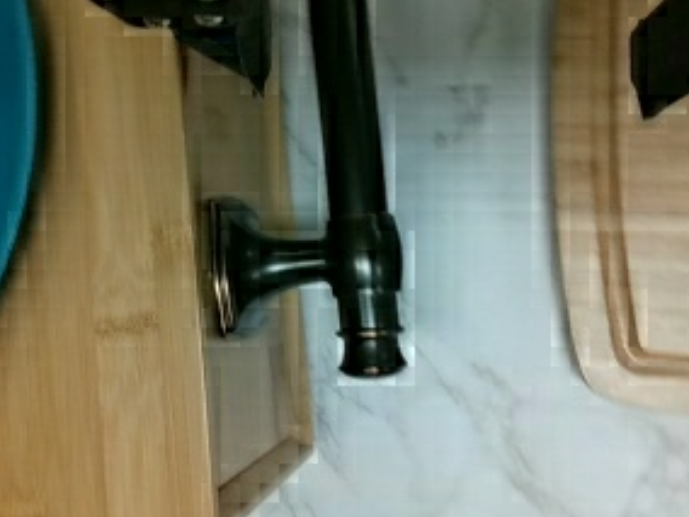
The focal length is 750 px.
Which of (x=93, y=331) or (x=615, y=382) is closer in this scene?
(x=93, y=331)

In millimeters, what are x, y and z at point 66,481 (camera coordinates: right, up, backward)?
(-89, -72, -238)

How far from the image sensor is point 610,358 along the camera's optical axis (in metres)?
0.31

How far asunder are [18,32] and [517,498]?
274 mm

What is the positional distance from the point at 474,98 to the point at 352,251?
0.396 feet

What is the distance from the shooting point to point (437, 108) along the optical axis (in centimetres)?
34.3

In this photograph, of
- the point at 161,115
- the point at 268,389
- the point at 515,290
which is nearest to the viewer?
the point at 161,115

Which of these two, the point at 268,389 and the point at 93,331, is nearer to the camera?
the point at 93,331

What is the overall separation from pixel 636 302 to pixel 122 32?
223 millimetres

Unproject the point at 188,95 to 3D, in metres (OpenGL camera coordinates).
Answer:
(-0.051, 0.053, -0.239)

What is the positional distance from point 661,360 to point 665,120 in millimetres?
97

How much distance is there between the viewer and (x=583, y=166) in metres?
0.32

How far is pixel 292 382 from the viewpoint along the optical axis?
0.33 meters

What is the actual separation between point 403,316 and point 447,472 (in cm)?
7.2

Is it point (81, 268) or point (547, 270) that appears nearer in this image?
point (81, 268)

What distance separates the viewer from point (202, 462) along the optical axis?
229 mm

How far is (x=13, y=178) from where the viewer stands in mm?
219

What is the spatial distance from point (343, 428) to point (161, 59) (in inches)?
7.78

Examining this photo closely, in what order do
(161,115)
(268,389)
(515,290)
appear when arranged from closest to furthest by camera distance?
(161,115), (268,389), (515,290)

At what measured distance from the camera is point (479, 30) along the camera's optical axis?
1.112 feet

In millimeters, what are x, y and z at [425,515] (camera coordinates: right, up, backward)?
(37, -117, -348)

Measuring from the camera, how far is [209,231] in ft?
0.81

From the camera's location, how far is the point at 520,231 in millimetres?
337
